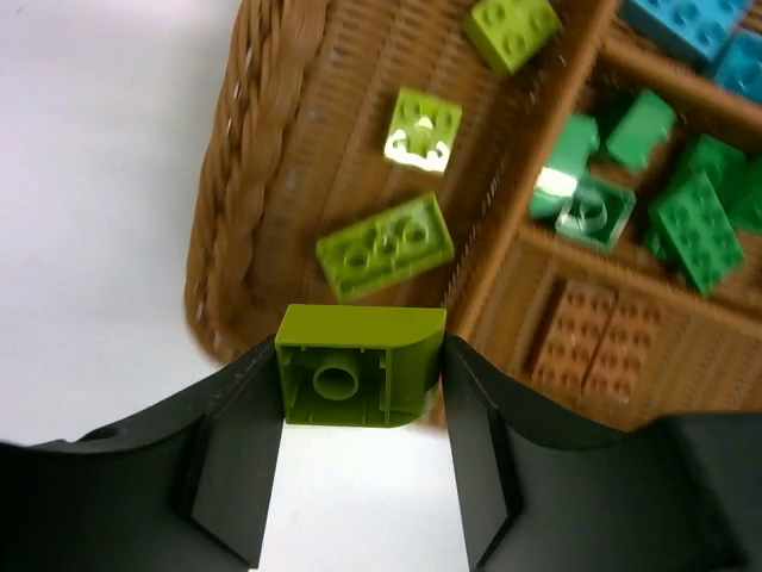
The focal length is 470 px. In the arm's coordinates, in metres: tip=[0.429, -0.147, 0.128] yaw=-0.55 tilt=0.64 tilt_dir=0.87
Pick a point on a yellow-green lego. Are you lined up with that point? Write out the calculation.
Yellow-green lego: at (358, 366)
Where the gripper would land if lowered straight down: (364, 345)
Gap right in the picture ≈ -0.003 m
Gap up in the picture ≈ 0.002 m
Picture right, in the arm's axes = (cos(yaw), sin(yaw)) = (cos(-0.55), sin(-0.55)) = (0.853, -0.523)
Picture up, in the arm's axes = (-sin(yaw), cos(yaw)) = (0.523, 0.853)
Move = gap right · picture right + gap up · picture up = -0.003 · (0.853, -0.523) + 0.002 · (0.523, 0.853) = (-0.002, 0.003) m
Target = tip + move = (0.429, -0.147) + (-0.002, 0.003) = (0.427, -0.144) m
Distance to move = √((-0.002)² + 0.003²) = 0.004 m
Lined up (within 0.02 m)? 0.004 < 0.02, so yes
